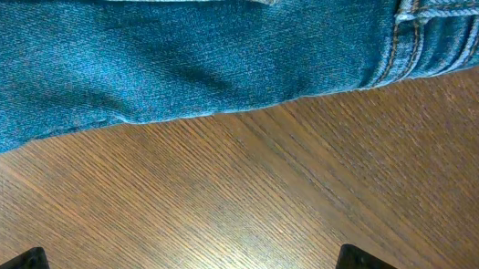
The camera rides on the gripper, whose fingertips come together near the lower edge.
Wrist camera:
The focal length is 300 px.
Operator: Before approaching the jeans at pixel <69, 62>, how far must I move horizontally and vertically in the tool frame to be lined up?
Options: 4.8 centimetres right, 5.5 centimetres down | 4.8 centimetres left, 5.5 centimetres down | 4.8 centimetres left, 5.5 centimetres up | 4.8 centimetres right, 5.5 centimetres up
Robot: 4.8 centimetres left, 5.5 centimetres up
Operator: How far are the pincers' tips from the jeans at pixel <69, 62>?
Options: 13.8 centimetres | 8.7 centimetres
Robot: 8.7 centimetres
